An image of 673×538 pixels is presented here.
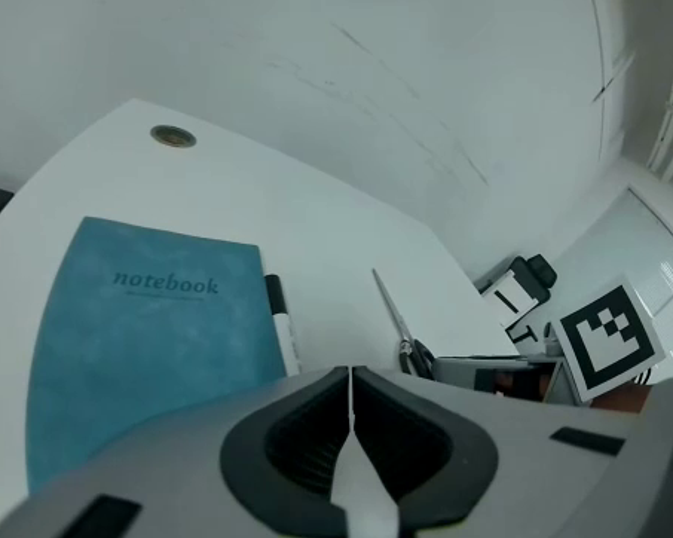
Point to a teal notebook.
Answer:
(135,336)

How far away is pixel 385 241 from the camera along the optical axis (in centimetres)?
42.7

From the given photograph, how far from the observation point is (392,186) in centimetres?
83.2

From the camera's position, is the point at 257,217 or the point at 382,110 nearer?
the point at 257,217

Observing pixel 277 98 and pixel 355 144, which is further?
pixel 355 144

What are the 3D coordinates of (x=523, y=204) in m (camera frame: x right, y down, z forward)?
(1.281, -0.434, 1.219)

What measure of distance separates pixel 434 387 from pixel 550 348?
133 mm

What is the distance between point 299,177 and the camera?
0.394 m

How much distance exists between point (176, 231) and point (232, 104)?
1.636 feet

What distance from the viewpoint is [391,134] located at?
66.0 centimetres

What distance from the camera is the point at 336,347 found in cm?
19.9

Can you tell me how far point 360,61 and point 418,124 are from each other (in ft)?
0.960

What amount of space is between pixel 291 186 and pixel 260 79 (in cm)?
36.5

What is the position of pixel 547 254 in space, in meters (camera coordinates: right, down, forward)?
(2.168, -0.121, 1.774)

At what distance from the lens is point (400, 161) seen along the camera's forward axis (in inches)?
29.55

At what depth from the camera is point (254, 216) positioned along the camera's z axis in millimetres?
252

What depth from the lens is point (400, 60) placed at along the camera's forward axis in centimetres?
47.4

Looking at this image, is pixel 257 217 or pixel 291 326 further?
pixel 257 217
